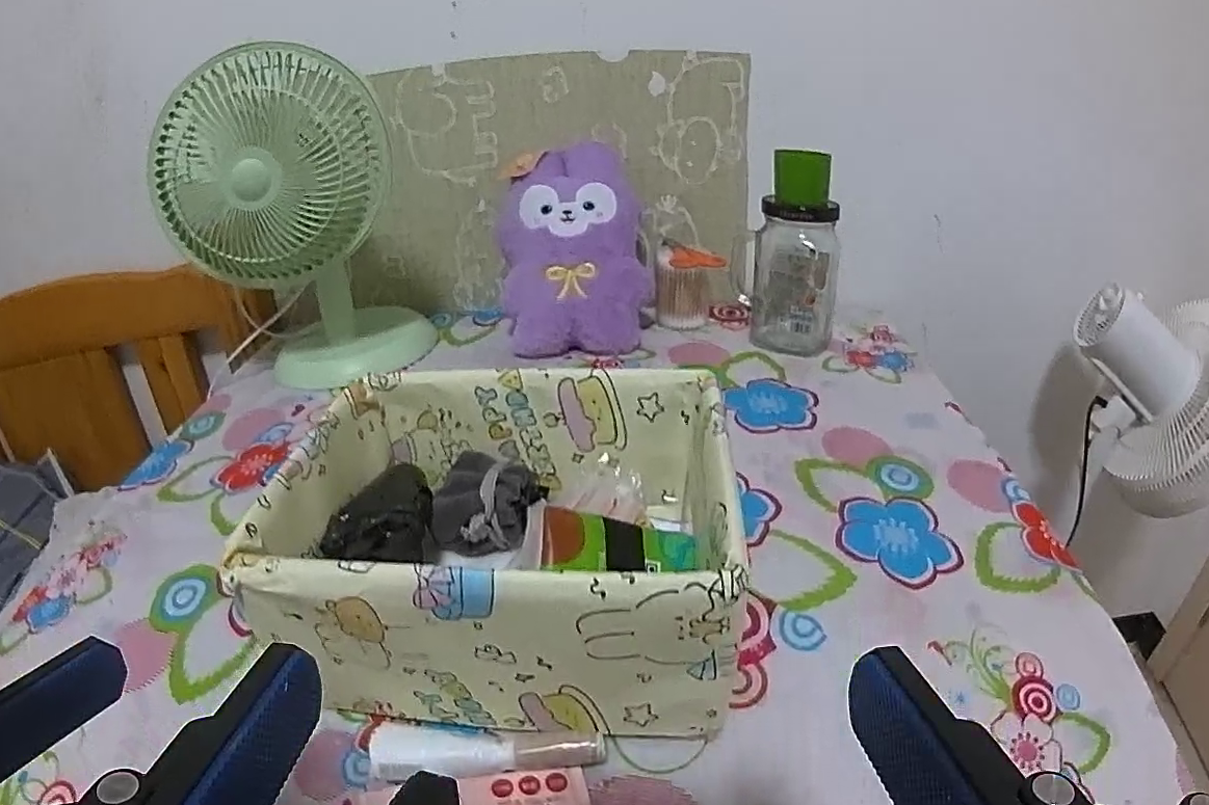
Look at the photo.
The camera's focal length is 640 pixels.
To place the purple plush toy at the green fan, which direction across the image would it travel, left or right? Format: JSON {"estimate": "left"}
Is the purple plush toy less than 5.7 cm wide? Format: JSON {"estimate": false}
